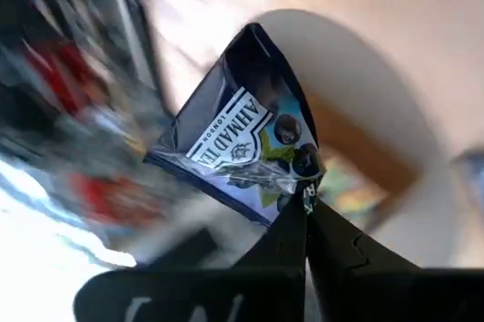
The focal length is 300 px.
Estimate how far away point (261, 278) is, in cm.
3.5
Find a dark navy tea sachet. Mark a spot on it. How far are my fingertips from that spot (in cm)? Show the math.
Where the fingertips would meet: at (306, 212), depth ≈ 11.0 cm
Dark navy tea sachet: at (237, 145), depth ≈ 10.5 cm
Forward = object depth − fingertip depth = 10.5 − 11.0 = -0.5 cm
Right of the fingertips ≈ -2.5 cm
Down from the fingertips ≈ -2.5 cm
Distance = √(forward² + right² + down²) = √((-0.5)² + (-2.5)² + (-2.5)²) = 3.6 cm
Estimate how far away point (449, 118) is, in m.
0.205
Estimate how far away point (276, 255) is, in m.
0.064
